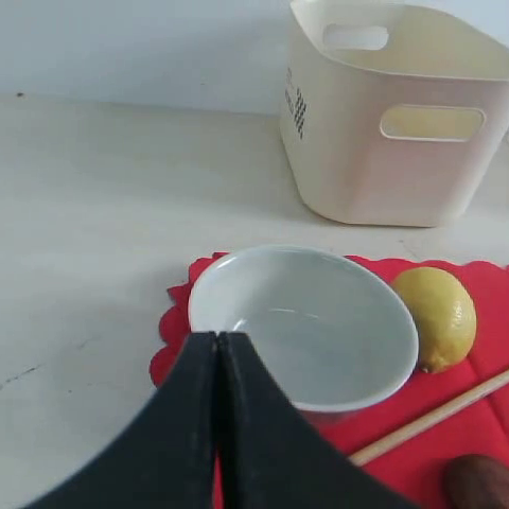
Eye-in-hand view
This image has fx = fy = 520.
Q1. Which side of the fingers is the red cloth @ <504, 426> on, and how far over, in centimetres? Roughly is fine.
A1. 16 centimetres right

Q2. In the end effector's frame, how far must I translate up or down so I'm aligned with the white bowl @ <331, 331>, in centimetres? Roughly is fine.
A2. 11 centimetres down

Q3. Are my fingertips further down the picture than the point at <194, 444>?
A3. no

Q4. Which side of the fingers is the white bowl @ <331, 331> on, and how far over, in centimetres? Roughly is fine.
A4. 7 centimetres right

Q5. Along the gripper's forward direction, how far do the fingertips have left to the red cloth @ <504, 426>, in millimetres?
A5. 135 millimetres

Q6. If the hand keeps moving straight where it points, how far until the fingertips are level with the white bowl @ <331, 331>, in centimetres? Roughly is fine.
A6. 19 centimetres

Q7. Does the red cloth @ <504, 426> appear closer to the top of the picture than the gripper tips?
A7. no

